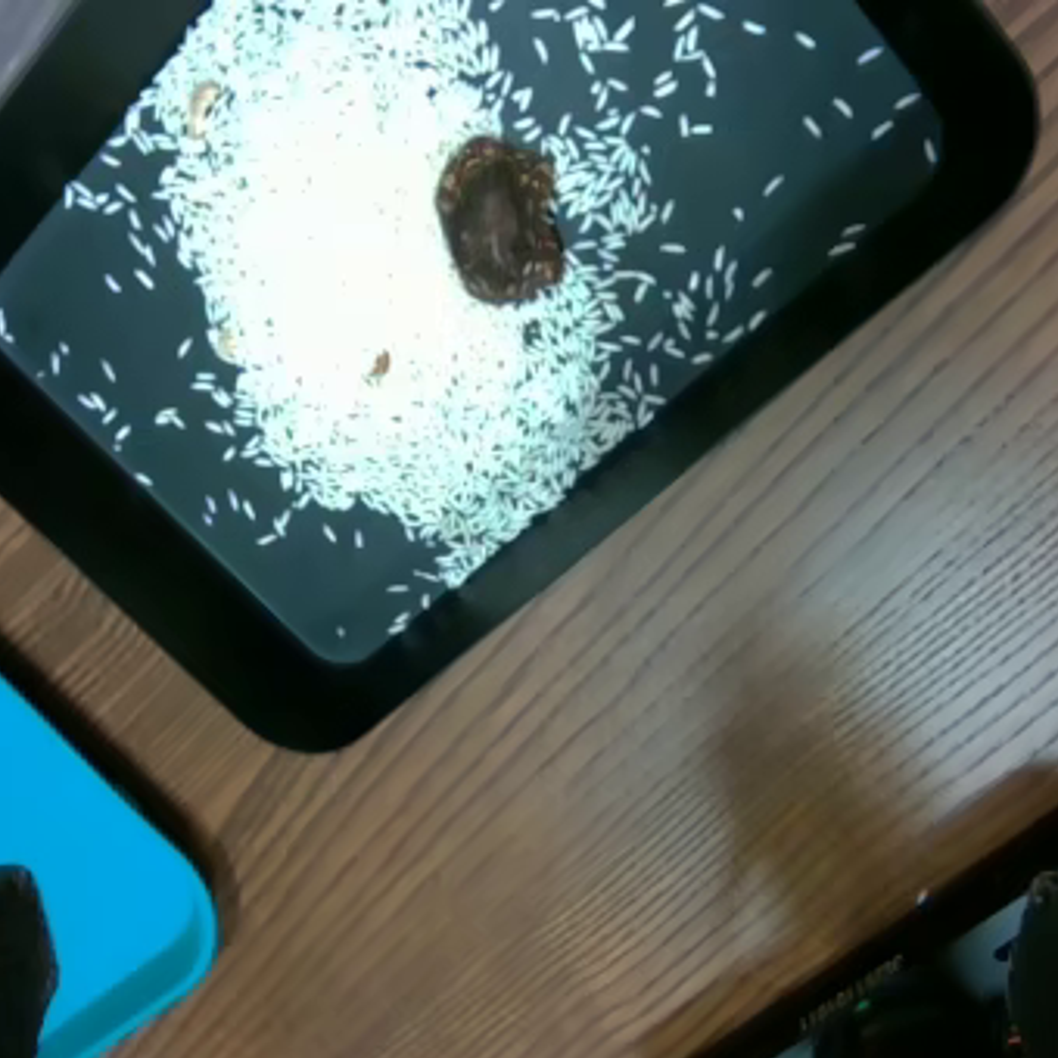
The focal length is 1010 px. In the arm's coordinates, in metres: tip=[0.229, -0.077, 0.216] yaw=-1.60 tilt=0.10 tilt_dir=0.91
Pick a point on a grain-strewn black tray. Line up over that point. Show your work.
Grain-strewn black tray: at (269, 611)
Where the gripper would land: (590, 403)
Offset right in the image ~ -0.106 m
Offset up in the image ~ -0.074 m
Image right, in the arm's axes = (cos(yaw), sin(yaw)) = (cos(-1.60), sin(-1.60)) = (-0.029, -1.000)
Image up, in the arm's axes = (-sin(yaw), cos(yaw)) = (1.000, -0.029)
Move = offset right * image right + offset up * image up = -0.106 * (-0.029, -1.000) + (-0.074) * (1.000, -0.029) = (-0.071, 0.108) m
Target = tip + move = (0.229, -0.077) + (-0.071, 0.108) = (0.158, 0.031) m
Distance to move = sqrt((-0.071)**2 + 0.108**2) = 0.129 m
Already lined up (within 0.02 m)? 0.129 >= 0.02, so no
